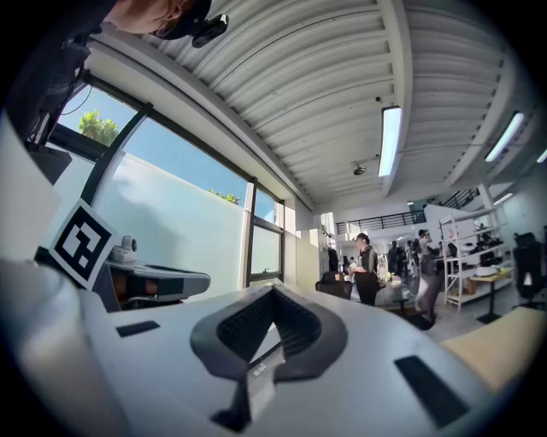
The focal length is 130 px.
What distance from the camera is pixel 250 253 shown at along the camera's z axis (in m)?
1.638

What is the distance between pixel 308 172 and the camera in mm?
2208

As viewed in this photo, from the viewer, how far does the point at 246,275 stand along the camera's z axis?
59.71 inches

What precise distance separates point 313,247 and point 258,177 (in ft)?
4.684

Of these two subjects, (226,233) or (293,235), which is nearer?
(226,233)

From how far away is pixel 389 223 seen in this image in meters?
5.242

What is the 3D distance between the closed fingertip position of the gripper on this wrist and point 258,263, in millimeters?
1862

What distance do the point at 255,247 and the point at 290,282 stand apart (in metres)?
0.916

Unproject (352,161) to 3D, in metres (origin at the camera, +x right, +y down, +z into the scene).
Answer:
(1.270, -0.978, 1.839)

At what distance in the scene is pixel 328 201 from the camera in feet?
10.431

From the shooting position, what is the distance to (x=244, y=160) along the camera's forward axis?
1.590 metres

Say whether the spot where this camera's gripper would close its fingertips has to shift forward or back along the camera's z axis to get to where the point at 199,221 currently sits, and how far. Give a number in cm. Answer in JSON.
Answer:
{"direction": "forward", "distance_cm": 111.5}

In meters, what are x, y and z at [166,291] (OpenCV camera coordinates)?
(-0.129, 0.084, 0.114)

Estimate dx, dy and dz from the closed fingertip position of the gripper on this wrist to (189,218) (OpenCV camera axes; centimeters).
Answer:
(-84.0, -7.2, 102.6)

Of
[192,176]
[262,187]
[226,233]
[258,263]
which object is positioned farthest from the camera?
[262,187]

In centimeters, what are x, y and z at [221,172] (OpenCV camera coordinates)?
(-69.0, -61.8, 153.3)

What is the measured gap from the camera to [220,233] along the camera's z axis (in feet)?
4.638

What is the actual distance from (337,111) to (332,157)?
767 mm

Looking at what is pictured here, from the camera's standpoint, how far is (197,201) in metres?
1.226

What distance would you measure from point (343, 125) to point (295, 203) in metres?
1.556

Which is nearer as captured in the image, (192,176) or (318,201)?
(192,176)

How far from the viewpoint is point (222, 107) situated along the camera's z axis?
3.382 ft

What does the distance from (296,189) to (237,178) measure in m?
1.171

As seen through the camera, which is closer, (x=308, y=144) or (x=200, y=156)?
(x=200, y=156)

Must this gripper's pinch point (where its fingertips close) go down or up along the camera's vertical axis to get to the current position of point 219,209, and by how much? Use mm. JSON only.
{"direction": "up", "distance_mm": 186}

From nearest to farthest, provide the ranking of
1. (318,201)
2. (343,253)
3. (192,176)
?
(192,176) → (318,201) → (343,253)

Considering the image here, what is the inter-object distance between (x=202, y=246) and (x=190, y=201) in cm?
47.6
